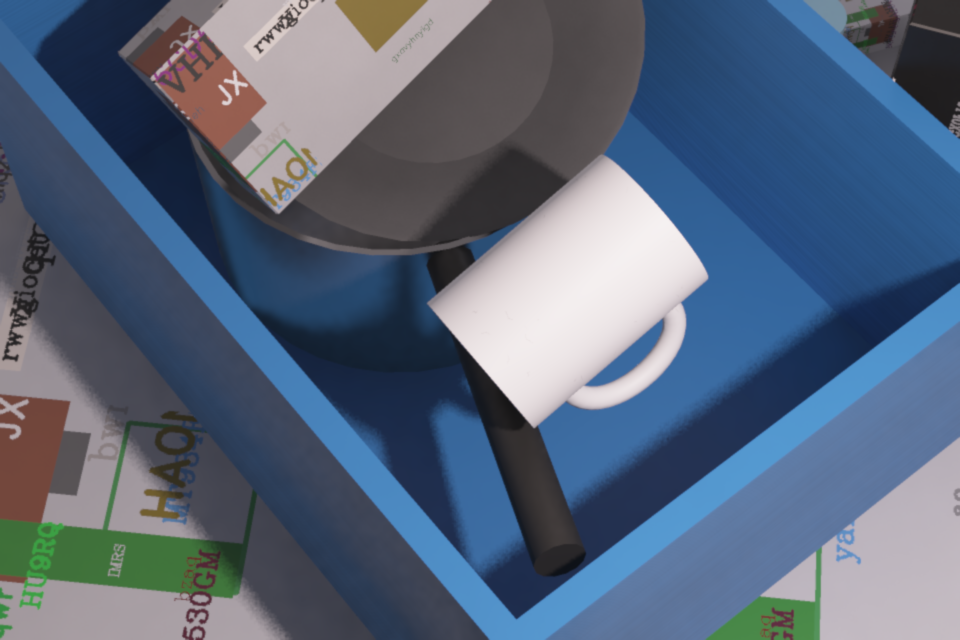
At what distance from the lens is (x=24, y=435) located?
0.958 m

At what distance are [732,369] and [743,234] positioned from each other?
0.264 feet

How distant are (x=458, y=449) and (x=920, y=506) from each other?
0.736 ft

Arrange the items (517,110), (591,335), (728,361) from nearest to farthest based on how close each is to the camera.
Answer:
(591,335), (517,110), (728,361)

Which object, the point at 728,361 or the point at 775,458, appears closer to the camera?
the point at 775,458

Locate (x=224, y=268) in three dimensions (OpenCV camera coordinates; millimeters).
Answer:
(-131, -26, 1002)

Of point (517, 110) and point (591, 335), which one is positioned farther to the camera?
point (517, 110)

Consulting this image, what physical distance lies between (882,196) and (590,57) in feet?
0.486

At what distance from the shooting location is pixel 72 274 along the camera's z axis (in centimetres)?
100.4

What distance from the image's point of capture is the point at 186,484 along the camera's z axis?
945 millimetres

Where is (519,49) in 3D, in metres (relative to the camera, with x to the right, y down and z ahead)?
(0.018, -0.126, 0.913)

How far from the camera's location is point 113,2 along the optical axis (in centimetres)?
93.2

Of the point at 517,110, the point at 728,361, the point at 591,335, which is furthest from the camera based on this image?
the point at 728,361

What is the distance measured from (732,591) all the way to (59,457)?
0.332 m

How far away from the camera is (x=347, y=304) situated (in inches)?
36.05

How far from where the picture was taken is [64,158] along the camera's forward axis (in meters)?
0.865

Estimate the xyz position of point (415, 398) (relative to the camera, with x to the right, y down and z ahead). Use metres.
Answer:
(-0.032, 0.039, 0.965)

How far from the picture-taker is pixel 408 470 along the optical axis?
3.101ft

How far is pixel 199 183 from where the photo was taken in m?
1.029

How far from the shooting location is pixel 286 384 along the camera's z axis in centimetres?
77.9

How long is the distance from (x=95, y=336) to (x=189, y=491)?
101 mm

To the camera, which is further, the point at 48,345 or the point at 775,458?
the point at 48,345

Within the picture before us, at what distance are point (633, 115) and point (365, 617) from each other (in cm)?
32.1
